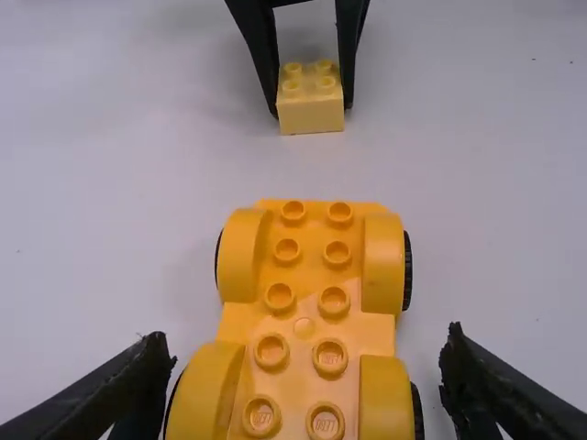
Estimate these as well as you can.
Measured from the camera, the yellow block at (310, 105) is 17.1 centimeters away.
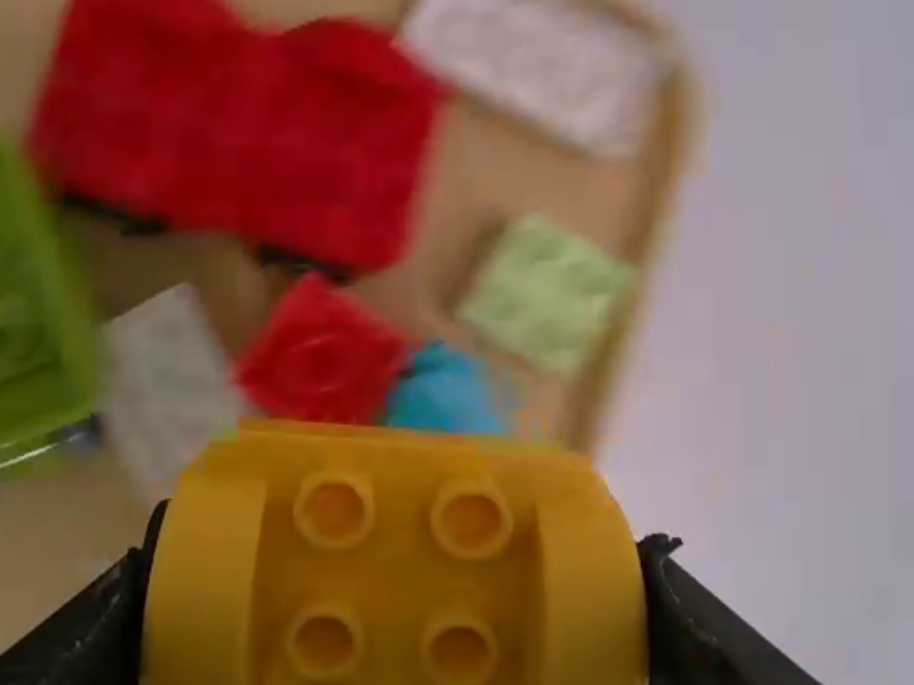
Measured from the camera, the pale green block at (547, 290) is 17.4 centimeters away.
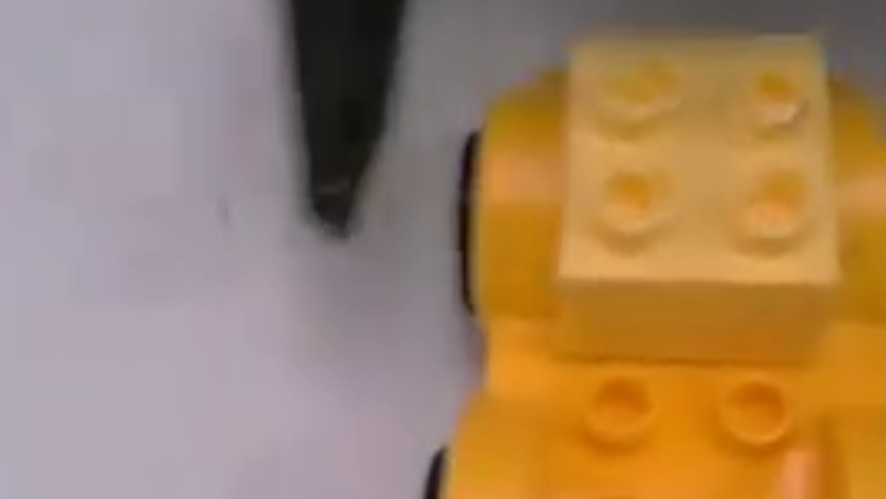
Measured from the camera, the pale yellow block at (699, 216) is 14.6 centimeters away.
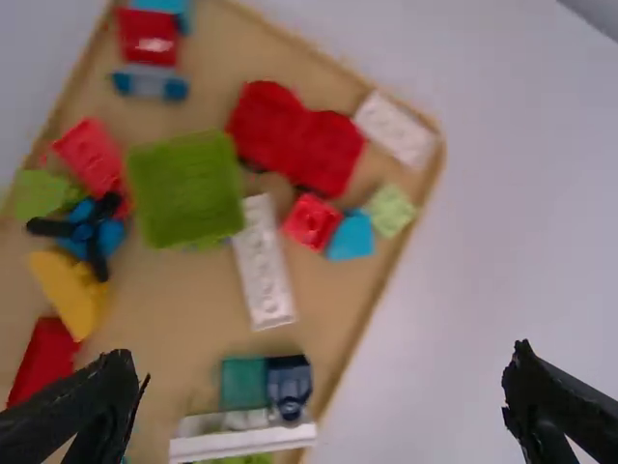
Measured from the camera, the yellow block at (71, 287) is 24.0 centimeters away.
